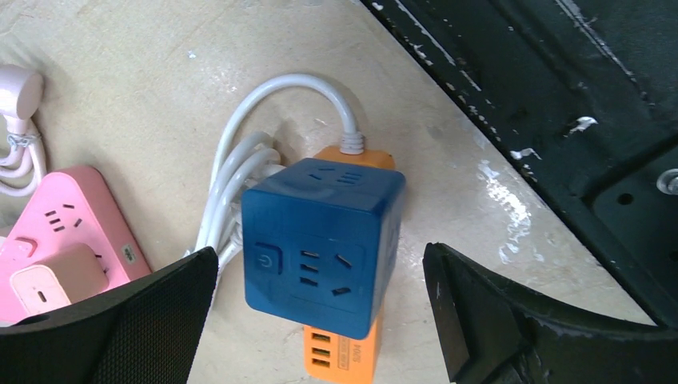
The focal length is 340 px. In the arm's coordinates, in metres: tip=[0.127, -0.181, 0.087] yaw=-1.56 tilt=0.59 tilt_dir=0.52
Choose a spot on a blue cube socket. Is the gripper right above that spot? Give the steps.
Blue cube socket: at (323, 210)
Spot straight below the gripper: (325, 251)
Offset right in the image ≈ 0.003 m
Offset up in the image ≈ 0.023 m
Image right, in the arm's axes = (cos(yaw), sin(yaw)) = (cos(-1.56), sin(-1.56)) = (0.011, -1.000)
Image up, in the arm's axes = (-sin(yaw), cos(yaw)) = (1.000, 0.011)
Move = offset right · image right + offset up · image up = 0.003 · (0.011, -1.000) + 0.023 · (1.000, 0.011) = (0.023, -0.003) m
New position = tip + move = (0.127, -0.181) + (0.023, -0.003) = (0.150, -0.184) m
Distance to move = √(0.023² + (-0.003)²) = 0.023 m
Lined up (within 0.02 m)? 0.023 ≥ 0.02, so no
